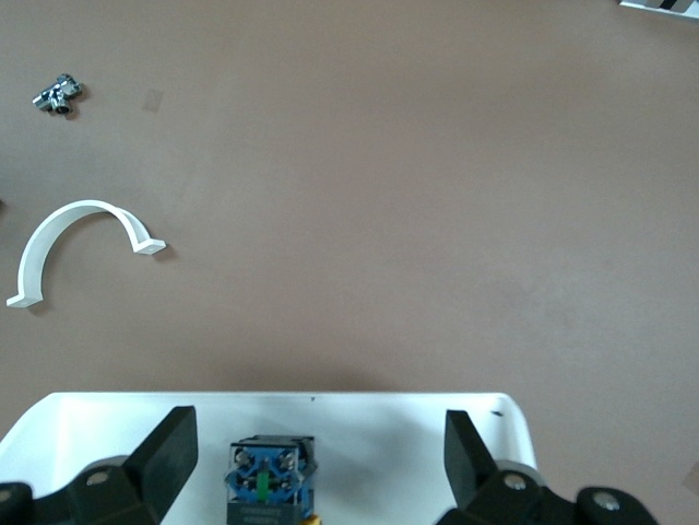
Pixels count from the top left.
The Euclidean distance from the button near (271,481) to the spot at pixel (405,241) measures 291 mm.
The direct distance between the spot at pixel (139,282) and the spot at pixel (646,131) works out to 563 mm.
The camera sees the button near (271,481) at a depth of 190 mm.
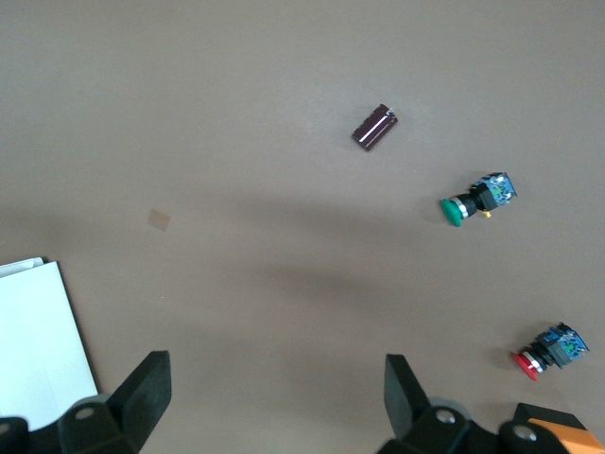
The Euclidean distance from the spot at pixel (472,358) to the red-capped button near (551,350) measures 94 mm.
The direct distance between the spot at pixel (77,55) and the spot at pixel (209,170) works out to 234 mm.
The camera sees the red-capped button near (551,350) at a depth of 454 mm.
